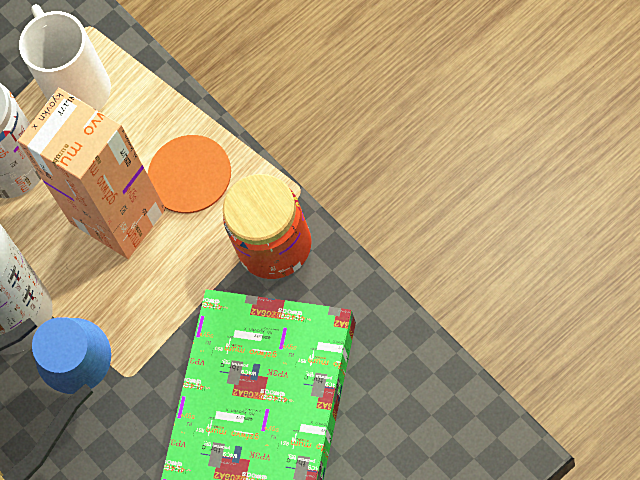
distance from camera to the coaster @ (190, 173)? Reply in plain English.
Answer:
The coaster @ (190, 173) sits about 7.1 feet away.
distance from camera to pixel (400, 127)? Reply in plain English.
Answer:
Pixel (400, 127) sits about 10.5 feet away.
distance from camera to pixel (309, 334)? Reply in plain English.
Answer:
Pixel (309, 334) sits about 6.7 feet away.
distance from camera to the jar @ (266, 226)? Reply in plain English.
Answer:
The jar @ (266, 226) sits about 6.6 feet away.
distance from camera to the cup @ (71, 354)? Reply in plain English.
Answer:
The cup @ (71, 354) sits about 6.4 feet away.
